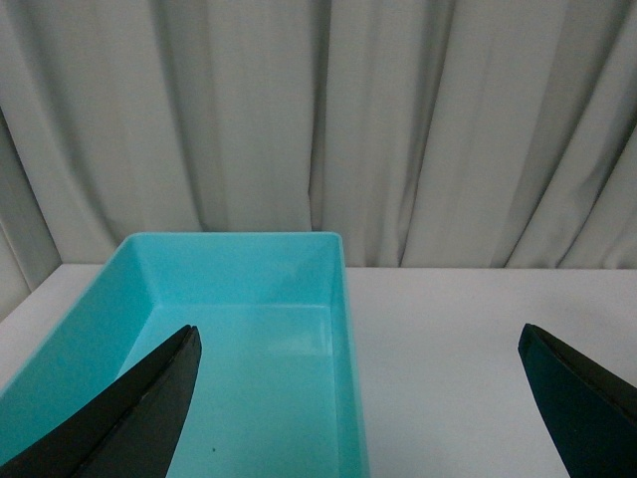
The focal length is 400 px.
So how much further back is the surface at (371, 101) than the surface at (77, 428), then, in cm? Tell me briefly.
Around 36.4 cm deeper.

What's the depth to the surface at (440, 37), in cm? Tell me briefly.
40.4 cm from the camera.

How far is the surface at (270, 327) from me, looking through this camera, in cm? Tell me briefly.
Depth: 46.1 cm.

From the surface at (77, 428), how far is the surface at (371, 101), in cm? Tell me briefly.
42.0 cm

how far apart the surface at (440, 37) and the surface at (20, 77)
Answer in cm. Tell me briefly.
44.2 cm

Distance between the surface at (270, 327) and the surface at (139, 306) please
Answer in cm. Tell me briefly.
That's roughly 15.3 cm.

